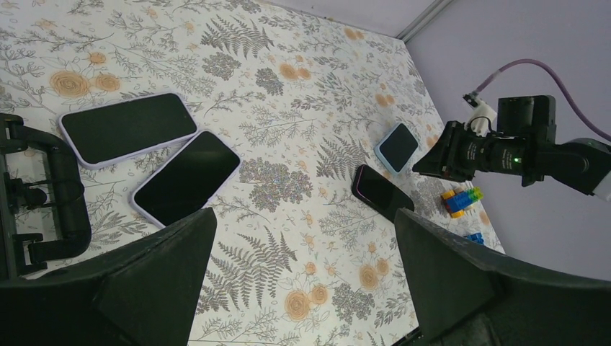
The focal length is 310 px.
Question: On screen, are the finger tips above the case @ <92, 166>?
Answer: no

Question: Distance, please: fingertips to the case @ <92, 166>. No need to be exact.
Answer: 32cm

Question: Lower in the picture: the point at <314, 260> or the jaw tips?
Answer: the point at <314, 260>

